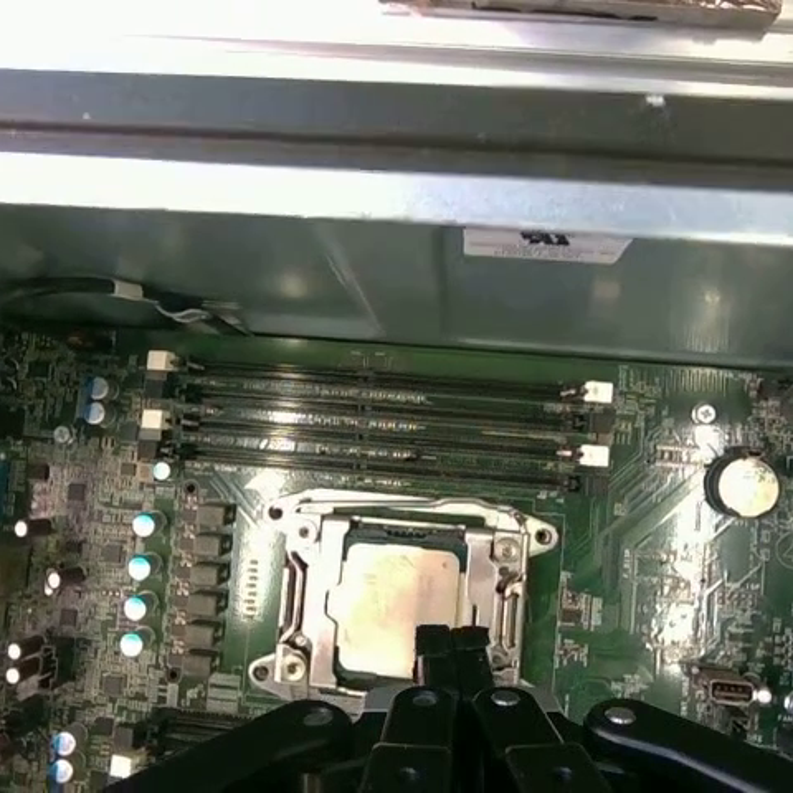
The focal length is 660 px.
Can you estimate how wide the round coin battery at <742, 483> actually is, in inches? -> 0.9 in
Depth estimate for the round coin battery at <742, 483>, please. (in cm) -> 21.8 cm
